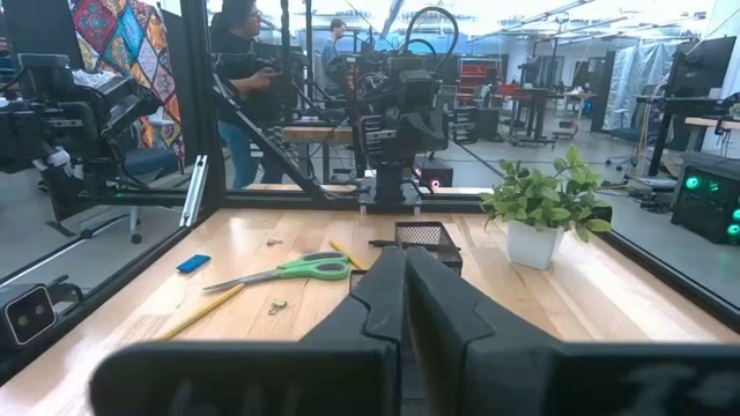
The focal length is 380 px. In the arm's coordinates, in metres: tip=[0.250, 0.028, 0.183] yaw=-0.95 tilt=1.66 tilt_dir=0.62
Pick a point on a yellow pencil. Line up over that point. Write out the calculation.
Yellow pencil: pixel (237, 288)
Where the gripper would land: below the picture
Gap right in the picture ~ -0.173 m
Gap up in the picture ~ 0.319 m
Picture right, in the arm's axes = (cos(yaw), sin(yaw)) = (cos(-0.95), sin(-0.95)) = (0.582, -0.813)
Picture up, in the arm's axes = (-sin(yaw), cos(yaw)) = (0.813, 0.582)
Move = gap right * picture right + gap up * picture up = -0.173 * (0.582, -0.813) + 0.319 * (0.813, 0.582) = (0.159, 0.326) m
New position = tip + move = (0.250, 0.028) + (0.159, 0.326) = (0.409, 0.354) m
Distance to move = sqrt(0.159**2 + 0.326**2) = 0.363 m
Lined up before moving (within 0.02 m)? 0.363 >= 0.02, so no
